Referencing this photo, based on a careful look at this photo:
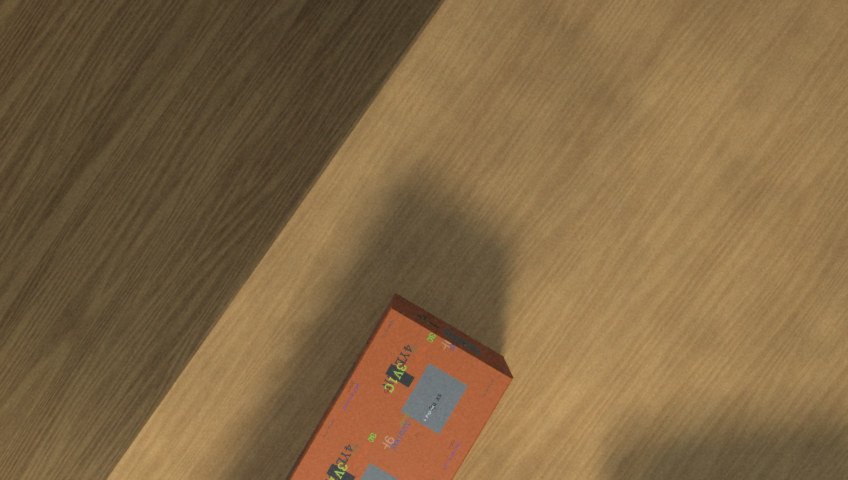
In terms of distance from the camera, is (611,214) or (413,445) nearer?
(413,445)

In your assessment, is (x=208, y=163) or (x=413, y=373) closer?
(x=413, y=373)

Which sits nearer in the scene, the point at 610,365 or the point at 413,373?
the point at 413,373

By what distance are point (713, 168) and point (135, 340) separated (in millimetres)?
1048

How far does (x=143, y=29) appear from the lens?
4.603 ft

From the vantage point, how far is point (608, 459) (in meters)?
0.56

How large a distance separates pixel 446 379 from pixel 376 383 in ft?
0.11

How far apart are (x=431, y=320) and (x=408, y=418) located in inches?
2.26

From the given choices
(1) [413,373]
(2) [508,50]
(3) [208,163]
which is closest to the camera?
(1) [413,373]

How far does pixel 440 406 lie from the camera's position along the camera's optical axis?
0.49 meters

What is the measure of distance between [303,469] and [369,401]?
0.05m

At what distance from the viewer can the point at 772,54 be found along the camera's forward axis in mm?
550

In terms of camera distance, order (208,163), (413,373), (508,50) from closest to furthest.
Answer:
(413,373) → (508,50) → (208,163)

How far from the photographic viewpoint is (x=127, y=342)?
1424 mm

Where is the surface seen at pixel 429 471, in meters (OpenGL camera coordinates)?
(0.003, -0.111, -0.494)

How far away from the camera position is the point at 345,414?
492 mm

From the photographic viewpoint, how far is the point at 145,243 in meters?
1.42

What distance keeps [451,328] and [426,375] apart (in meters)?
0.06

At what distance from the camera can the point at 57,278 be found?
1419mm

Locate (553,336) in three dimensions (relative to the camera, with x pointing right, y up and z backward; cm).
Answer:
(7.0, -5.2, -55.8)

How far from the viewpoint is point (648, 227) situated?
0.56m

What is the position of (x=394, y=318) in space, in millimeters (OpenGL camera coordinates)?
(-14, -38, -490)

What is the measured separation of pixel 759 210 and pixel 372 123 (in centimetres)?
21.4
